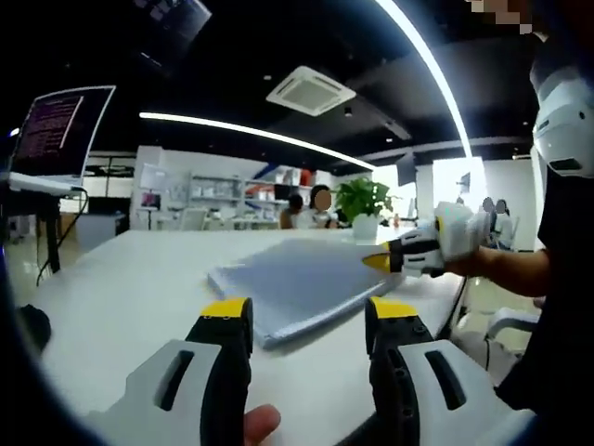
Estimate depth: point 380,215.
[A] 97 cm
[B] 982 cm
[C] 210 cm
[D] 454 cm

[A] 97 cm

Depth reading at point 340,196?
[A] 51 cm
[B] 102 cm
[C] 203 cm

[B] 102 cm

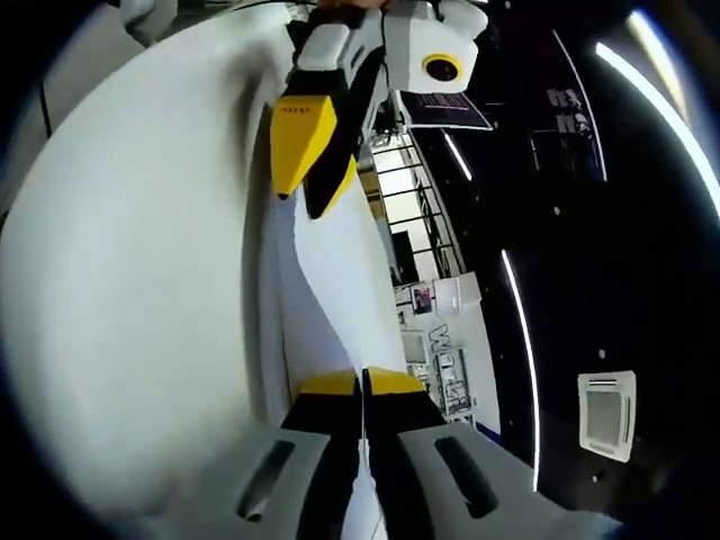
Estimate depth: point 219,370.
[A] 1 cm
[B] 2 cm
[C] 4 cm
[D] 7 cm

[D] 7 cm

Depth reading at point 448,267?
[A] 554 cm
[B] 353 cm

[A] 554 cm

